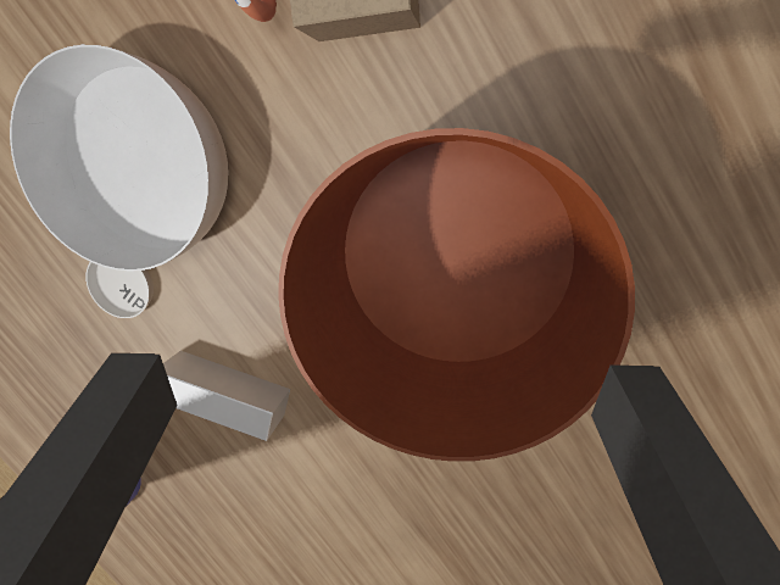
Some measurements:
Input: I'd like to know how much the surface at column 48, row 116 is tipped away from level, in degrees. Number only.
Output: 78
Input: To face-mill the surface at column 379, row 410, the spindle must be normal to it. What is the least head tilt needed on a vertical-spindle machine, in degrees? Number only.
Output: 90
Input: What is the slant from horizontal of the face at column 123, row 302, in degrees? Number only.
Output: 1
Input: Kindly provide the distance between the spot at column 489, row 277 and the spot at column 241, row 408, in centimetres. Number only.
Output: 20.3
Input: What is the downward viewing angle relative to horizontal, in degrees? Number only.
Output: 69
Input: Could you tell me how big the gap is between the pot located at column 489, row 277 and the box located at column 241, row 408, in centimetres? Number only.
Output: 8.8
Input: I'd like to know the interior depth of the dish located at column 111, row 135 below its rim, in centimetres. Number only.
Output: 3.6
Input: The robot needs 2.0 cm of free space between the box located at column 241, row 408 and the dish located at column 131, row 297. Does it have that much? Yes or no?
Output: yes
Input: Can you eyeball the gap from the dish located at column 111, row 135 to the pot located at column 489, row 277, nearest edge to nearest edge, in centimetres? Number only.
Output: 7.7
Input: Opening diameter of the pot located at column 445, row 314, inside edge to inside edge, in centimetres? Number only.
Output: 16.0
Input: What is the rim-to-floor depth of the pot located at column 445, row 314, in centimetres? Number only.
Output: 10.2
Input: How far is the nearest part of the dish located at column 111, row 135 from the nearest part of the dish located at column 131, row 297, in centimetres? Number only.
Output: 1.0
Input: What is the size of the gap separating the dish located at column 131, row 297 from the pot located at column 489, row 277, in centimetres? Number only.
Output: 15.3
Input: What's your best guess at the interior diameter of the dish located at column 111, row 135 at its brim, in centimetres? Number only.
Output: 13.5
